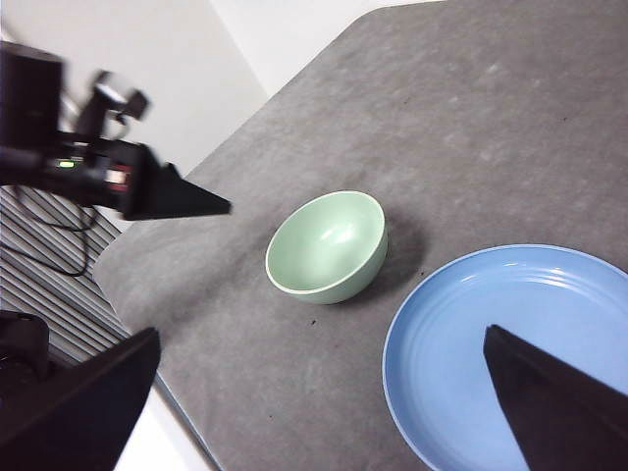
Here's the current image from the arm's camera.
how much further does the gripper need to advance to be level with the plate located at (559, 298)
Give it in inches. Looks like 8.0 in.
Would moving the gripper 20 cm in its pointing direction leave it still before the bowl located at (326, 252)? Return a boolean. True
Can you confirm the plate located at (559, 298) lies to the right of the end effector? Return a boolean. True
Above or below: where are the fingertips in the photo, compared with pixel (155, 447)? In the photo, the fingertips are above pixel (155, 447).
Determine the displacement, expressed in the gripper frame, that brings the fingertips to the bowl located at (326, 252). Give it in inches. Go 0.2 in right, 5.2 in down and 14.3 in forward.
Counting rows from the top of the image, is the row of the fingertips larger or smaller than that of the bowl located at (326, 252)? The row number is larger for the fingertips.
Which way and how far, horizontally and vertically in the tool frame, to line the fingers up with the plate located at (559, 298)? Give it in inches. You'd move 7.3 in right and 4.0 in down.
